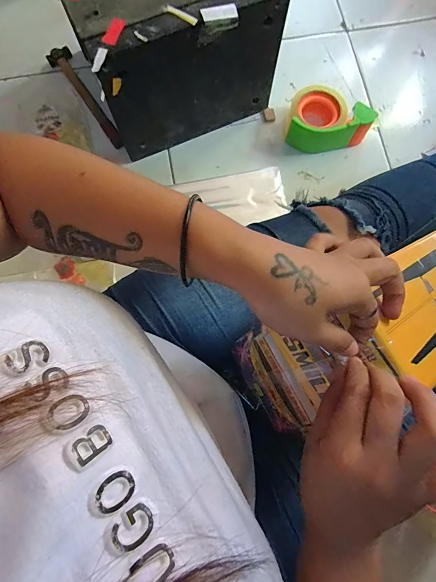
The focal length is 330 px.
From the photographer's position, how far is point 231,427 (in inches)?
12.22

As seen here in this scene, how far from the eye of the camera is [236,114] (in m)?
0.607

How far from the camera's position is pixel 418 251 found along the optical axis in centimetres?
32.5

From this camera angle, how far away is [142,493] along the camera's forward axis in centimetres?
15.5

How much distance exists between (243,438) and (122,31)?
19.86 inches

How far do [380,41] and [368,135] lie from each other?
21.7 centimetres

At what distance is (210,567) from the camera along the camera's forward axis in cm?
14.2

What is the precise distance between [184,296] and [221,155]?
361mm

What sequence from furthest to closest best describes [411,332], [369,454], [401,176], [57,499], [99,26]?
1. [401,176]
2. [99,26]
3. [411,332]
4. [369,454]
5. [57,499]

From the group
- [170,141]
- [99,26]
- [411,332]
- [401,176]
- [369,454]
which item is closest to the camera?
[369,454]

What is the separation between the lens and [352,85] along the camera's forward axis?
25.50 inches

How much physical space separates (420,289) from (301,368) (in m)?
0.138

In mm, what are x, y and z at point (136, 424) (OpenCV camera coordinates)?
(-42, 68, 168)

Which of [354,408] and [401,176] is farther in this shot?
[401,176]

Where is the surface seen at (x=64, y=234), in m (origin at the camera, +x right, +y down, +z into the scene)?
(-0.104, -0.039, 0.222)

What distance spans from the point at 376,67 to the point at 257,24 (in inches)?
13.43

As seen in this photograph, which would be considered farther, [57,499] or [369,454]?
[369,454]

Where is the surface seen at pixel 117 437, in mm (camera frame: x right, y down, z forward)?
(-49, 72, 160)

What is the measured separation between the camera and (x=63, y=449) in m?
0.144

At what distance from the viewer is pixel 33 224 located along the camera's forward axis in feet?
0.724

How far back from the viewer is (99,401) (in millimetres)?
163

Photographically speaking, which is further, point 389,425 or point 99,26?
point 99,26
